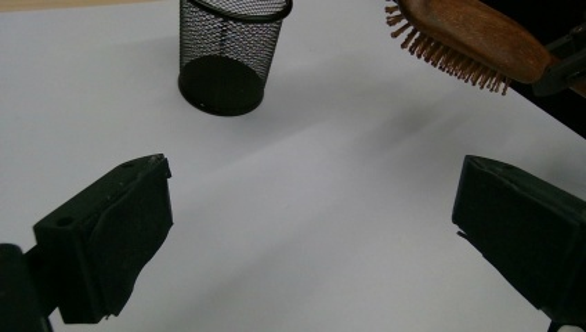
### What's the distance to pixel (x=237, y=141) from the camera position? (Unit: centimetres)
Pixel (x=237, y=141) sits about 26.4 centimeters away.

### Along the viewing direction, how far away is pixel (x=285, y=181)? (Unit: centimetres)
I'd estimate 25.3 centimeters.

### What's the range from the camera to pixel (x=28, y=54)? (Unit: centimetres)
25.6 centimeters, roughly.

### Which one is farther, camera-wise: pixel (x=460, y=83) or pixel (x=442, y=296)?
That's pixel (x=460, y=83).

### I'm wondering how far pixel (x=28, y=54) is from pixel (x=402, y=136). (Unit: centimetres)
Around 36.4 centimeters.

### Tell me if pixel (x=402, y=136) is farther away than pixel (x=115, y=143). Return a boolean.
True

